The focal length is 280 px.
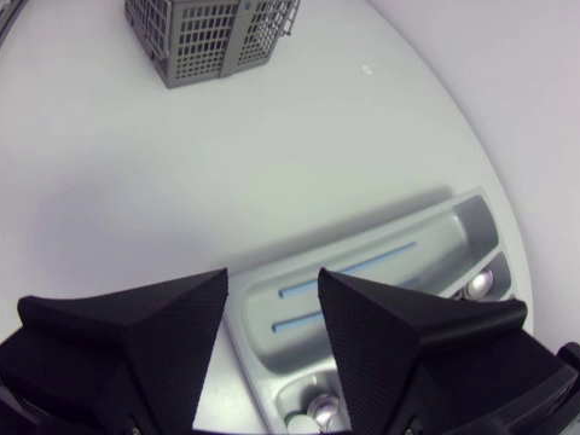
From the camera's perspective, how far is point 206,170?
0.800 ft

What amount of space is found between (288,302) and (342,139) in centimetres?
20.2

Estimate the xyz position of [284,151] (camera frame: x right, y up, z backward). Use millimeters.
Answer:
(-5, 69, -283)

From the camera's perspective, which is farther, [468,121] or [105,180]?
[468,121]

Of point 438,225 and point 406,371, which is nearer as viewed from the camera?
point 406,371

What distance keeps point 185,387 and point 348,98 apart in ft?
1.249

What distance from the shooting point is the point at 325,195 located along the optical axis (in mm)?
282

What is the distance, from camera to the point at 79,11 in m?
0.251

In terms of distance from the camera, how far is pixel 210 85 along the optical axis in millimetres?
280

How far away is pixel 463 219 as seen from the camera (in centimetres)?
34.3

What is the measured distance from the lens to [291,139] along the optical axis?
292 millimetres

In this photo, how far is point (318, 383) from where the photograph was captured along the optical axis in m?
0.208

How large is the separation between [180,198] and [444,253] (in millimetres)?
319

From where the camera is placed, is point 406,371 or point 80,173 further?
point 80,173

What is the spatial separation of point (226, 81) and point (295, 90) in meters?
0.089

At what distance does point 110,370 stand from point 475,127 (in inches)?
27.68

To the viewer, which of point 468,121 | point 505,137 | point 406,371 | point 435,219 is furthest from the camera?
point 468,121

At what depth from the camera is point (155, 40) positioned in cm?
22.2

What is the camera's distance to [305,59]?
35.9cm

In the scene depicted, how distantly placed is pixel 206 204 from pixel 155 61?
191 mm

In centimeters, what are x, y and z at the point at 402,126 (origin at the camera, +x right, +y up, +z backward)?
(17.6, 13.9, -38.4)

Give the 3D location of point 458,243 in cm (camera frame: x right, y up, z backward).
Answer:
(24.0, -3.9, -33.8)

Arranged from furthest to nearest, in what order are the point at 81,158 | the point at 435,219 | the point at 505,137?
1. the point at 505,137
2. the point at 435,219
3. the point at 81,158
